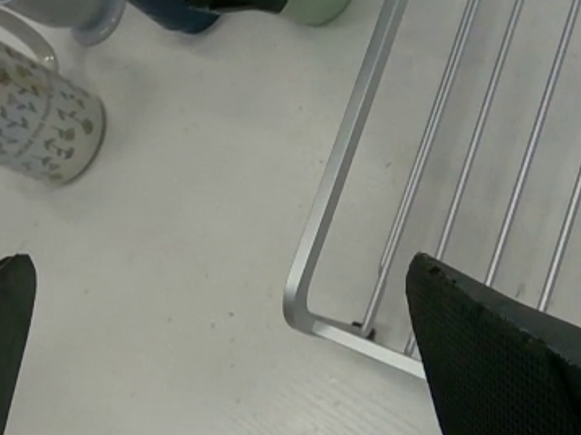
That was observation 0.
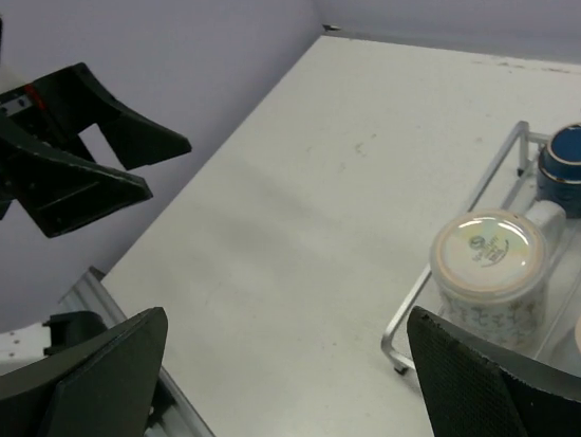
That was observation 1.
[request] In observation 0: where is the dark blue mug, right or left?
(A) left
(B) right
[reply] A
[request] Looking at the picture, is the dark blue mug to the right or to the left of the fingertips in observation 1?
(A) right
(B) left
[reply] A
